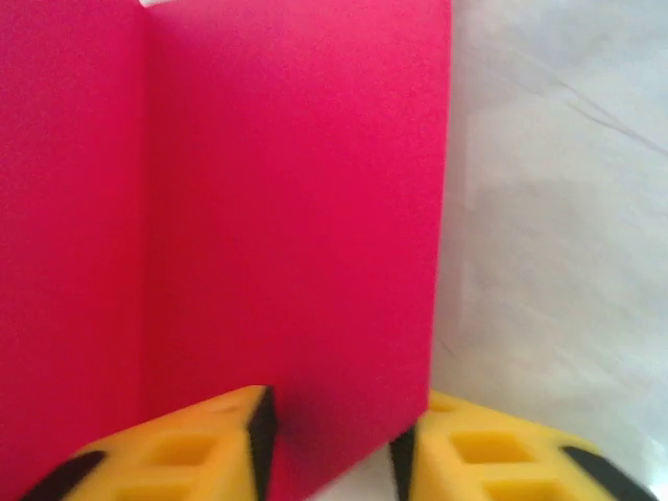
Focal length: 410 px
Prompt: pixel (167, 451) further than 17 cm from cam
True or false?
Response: False

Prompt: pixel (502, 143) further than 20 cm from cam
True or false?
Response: False

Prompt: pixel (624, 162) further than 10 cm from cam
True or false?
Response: False

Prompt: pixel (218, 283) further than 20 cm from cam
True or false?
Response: False

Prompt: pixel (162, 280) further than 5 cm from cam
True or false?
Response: True

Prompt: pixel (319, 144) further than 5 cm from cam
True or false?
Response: True

